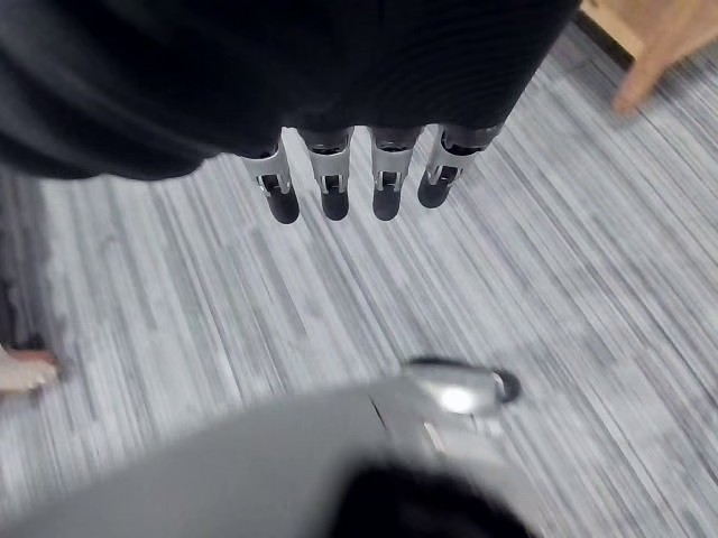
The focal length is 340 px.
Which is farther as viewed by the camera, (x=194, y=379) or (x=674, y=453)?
(x=194, y=379)

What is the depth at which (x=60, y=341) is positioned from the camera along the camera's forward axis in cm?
103.2

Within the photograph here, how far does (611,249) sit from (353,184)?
0.484 metres

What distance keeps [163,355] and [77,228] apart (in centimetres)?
69.1

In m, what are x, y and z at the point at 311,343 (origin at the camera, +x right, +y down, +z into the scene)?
(-0.089, 0.136, 0.740)

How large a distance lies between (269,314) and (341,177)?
683 mm

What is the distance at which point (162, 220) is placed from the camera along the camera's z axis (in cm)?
109.3

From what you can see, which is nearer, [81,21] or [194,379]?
[81,21]

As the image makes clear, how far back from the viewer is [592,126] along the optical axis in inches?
22.13

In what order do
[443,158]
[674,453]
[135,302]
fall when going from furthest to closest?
1. [135,302]
2. [674,453]
3. [443,158]

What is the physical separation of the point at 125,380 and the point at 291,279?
671mm

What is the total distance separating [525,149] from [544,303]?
10.76 inches

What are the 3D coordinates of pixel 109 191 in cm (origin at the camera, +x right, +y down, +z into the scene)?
(-90.6, -33.7, 126.2)

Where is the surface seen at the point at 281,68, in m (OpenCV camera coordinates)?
(-0.011, -0.034, 0.054)

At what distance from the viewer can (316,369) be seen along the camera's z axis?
28.49 inches

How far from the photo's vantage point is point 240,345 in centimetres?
83.3

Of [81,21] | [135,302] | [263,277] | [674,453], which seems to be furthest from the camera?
[135,302]

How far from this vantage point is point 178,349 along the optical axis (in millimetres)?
954

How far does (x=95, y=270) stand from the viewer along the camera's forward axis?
122.0cm

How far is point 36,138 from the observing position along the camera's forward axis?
0.322 feet

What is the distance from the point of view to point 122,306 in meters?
1.145

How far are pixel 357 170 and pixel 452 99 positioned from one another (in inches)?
27.65

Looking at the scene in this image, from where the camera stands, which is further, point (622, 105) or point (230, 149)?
point (622, 105)
